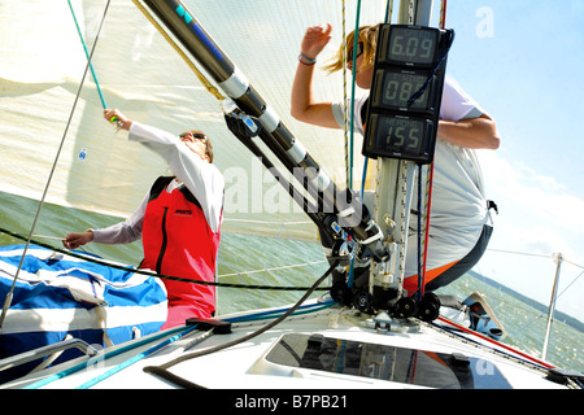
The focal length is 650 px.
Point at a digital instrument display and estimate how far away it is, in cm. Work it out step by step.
Pixel: (406, 92)
Edge pixels: (396, 157), (417, 26)
Apparent span = √((417 − 396)² + (157 − 26)²) = 133 px
Real span ≈ 43.5 cm
Distance from the camera = focal length × real span ÷ apparent span = 650 × 43.5 ÷ 133 = 212.6 cm
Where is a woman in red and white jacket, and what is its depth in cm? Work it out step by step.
Pixel: (173, 218)
Edge pixels: (165, 132), (183, 322)
Apparent span = √((183 − 165)² + (322 − 132)²) = 191 px
Real span ≈ 72.4 cm
Distance from the camera = focal length × real span ÷ apparent span = 650 × 72.4 ÷ 191 = 246.4 cm
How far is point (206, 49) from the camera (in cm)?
171.7
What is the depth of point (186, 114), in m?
3.683
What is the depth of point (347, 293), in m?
2.474
